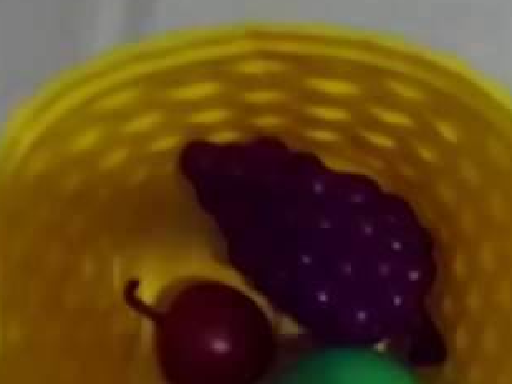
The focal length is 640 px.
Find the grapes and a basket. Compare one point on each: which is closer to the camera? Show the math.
Grapes: pixel (320, 242), depth ≈ 25.7 cm
Basket: pixel (30, 176), depth ≈ 22.3 cm
Compare the depths: 22.3 < 25.7
Answer: basket
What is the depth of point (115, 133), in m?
0.245
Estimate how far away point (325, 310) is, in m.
0.256
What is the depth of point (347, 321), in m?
0.255
